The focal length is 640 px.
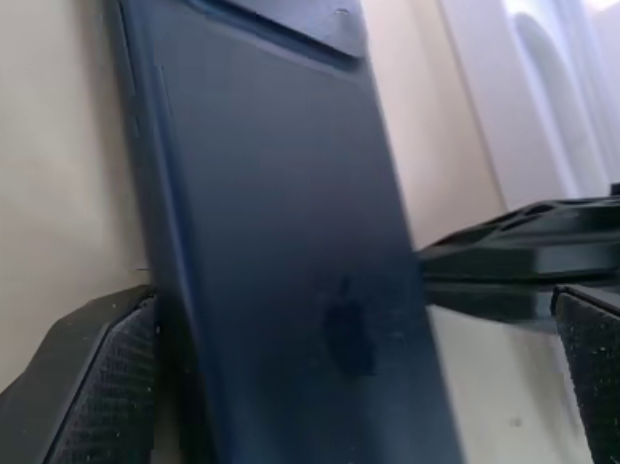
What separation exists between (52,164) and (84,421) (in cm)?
4.5

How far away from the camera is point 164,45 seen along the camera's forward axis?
3.94 inches

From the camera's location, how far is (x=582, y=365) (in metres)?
0.10

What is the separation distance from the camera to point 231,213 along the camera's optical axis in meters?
0.10

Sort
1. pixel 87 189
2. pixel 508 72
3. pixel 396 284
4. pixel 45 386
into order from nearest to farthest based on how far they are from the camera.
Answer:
pixel 45 386, pixel 87 189, pixel 396 284, pixel 508 72

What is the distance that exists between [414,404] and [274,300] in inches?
1.82

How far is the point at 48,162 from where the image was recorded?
0.313ft

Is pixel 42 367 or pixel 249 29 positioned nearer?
pixel 42 367

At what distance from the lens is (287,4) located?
0.423 ft

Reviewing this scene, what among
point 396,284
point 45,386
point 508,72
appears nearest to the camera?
point 45,386

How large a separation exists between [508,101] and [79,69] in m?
0.16

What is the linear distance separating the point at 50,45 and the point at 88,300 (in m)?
0.04

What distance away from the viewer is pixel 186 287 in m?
0.09

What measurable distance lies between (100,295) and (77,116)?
0.03m

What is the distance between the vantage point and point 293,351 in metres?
0.10

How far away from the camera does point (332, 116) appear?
13.4 centimetres

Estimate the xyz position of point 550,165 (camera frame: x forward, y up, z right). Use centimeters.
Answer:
(22.1, 2.3, 8.4)

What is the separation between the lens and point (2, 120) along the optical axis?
0.302 ft

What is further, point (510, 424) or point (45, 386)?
point (510, 424)

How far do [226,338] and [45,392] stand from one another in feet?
0.11

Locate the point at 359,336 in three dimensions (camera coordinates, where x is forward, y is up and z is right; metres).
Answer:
(0.123, -0.021, 0.010)

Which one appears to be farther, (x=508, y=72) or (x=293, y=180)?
(x=508, y=72)

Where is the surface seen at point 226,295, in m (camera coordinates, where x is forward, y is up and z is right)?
(0.097, -0.010, -0.013)
